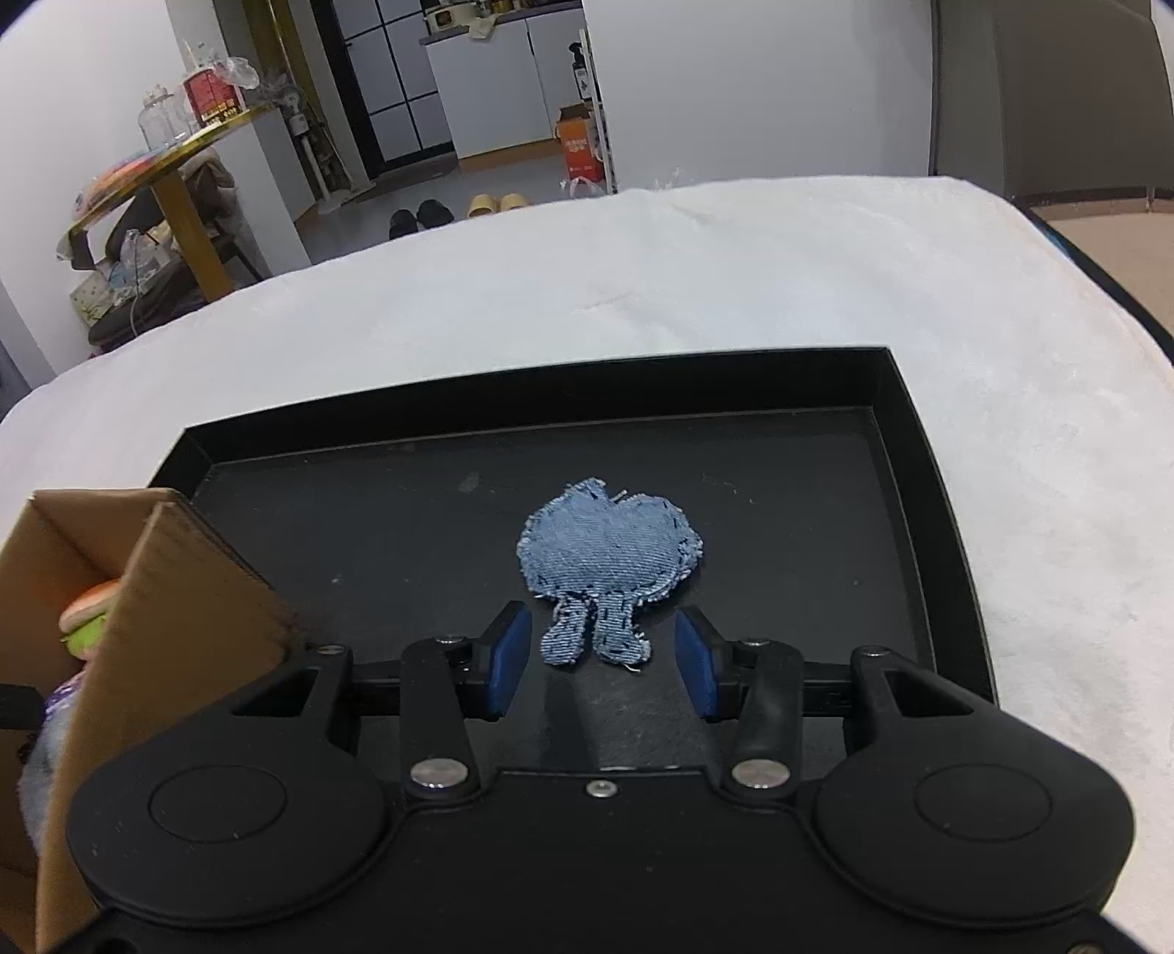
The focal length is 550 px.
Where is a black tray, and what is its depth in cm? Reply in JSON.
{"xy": [385, 508], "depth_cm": 24.0}
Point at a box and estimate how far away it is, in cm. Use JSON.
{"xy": [193, 624], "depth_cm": 13.0}
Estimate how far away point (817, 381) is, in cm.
22.1
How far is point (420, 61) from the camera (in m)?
2.11
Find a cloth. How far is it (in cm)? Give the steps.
Position in the image: (601, 555)
Edge pixels: (550, 663), (636, 494)
Size in pixels = sqrt((636 - 550)**2 + (663 - 494)**2) = 190 px
Physical size ~ 6.9 cm
Depth = focal length * physical size / size in pixels = 550 * 6.9 / 190 = 20.0 cm
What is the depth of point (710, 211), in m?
0.42
